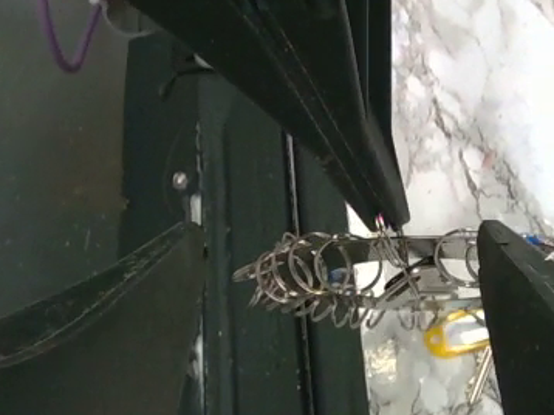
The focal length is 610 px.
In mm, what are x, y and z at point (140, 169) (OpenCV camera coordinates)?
(-96, -28, 450)

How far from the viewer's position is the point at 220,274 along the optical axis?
1.309ft

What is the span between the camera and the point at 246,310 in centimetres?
38.5

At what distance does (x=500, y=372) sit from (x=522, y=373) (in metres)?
0.018

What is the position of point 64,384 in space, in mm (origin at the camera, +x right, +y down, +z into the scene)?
(-27, 23, 85)

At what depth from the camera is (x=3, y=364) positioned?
2.92 inches

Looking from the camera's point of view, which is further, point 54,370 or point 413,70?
point 413,70

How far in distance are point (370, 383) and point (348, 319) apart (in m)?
0.036

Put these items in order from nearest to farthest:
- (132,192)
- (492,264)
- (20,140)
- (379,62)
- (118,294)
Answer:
(118,294)
(492,264)
(379,62)
(132,192)
(20,140)

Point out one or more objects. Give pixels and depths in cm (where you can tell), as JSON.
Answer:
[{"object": "keys", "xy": [455, 333], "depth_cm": 32.9}, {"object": "keyring", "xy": [328, 279]}]

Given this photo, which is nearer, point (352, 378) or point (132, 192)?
point (352, 378)

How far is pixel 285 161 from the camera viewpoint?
1.337ft

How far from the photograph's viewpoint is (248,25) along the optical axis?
0.445 feet

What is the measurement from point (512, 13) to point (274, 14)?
0.296 metres

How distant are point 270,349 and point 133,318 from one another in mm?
273

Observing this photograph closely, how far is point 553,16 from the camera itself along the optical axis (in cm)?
36.1

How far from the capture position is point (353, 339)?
0.354 metres

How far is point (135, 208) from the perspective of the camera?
1.447 ft
